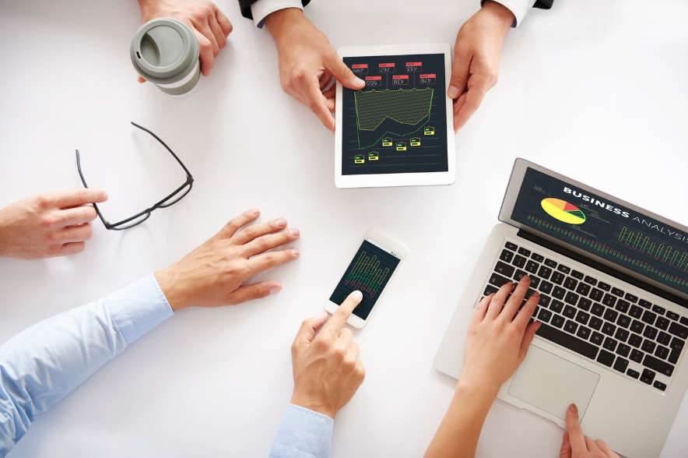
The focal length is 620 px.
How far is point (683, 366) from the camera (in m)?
0.835
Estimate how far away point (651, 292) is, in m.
0.846
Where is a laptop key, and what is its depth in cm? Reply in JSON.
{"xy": [567, 341], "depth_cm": 85.6}
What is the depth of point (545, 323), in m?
0.864
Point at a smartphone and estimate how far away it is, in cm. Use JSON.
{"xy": [368, 275], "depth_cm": 89.5}
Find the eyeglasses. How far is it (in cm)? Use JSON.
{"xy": [156, 206], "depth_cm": 91.7}
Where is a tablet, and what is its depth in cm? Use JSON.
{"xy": [395, 118], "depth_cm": 87.6}
